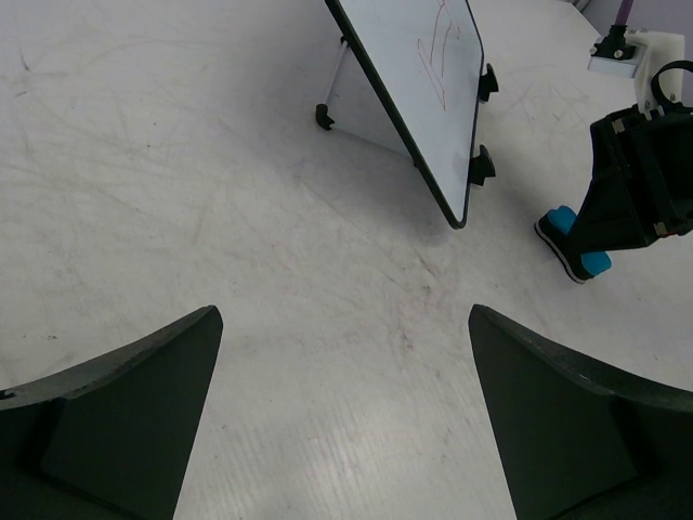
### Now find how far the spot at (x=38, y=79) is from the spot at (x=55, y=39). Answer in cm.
4.9cm

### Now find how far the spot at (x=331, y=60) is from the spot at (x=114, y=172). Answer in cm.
26.0cm

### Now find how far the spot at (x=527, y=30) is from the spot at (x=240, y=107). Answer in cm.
52.5cm

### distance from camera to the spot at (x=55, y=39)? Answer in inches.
12.9in

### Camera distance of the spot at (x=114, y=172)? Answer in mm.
284mm

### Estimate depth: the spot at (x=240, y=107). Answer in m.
0.356m

